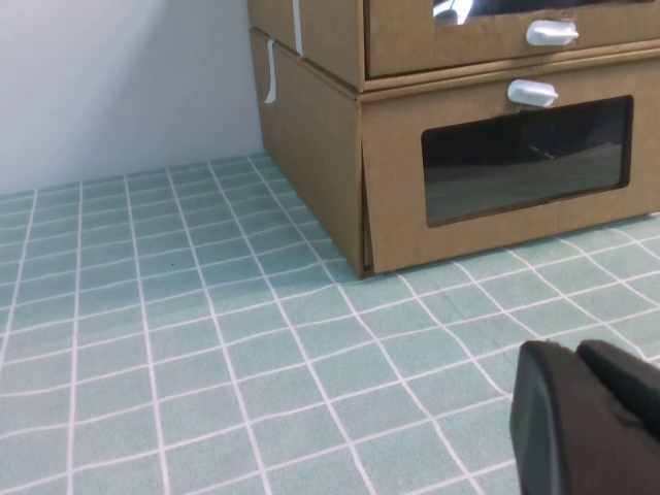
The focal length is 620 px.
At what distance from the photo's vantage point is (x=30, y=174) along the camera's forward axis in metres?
0.713

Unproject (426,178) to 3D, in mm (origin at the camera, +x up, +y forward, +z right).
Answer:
(58, 472, 78)

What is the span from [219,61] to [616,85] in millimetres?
430

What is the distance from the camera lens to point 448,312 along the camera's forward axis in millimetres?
445

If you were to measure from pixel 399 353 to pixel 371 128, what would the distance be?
0.157 meters

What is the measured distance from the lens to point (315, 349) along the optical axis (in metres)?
0.417

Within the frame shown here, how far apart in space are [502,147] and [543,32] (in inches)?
3.56

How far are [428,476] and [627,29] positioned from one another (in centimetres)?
35.6

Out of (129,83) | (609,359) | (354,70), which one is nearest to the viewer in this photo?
(609,359)

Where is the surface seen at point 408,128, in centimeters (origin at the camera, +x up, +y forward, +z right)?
(9.1, 44.7, 6.1)

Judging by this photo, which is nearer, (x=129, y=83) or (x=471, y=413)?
(x=471, y=413)

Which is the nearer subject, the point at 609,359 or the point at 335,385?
the point at 609,359

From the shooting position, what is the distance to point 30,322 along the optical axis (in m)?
0.465

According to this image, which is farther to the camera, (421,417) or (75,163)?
(75,163)

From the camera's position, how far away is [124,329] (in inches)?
17.71

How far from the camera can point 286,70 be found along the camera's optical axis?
1.959 feet

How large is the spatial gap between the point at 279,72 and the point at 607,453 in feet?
1.920

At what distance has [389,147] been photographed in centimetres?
44.9

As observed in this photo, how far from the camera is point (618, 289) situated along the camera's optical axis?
463 millimetres

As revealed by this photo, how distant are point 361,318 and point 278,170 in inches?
12.47

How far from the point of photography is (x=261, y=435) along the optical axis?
349mm

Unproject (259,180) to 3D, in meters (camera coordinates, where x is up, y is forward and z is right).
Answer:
(0.083, 0.695, -0.071)

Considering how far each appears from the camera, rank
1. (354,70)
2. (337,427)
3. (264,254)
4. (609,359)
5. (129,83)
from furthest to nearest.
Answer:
(129,83) > (264,254) > (354,70) > (337,427) > (609,359)
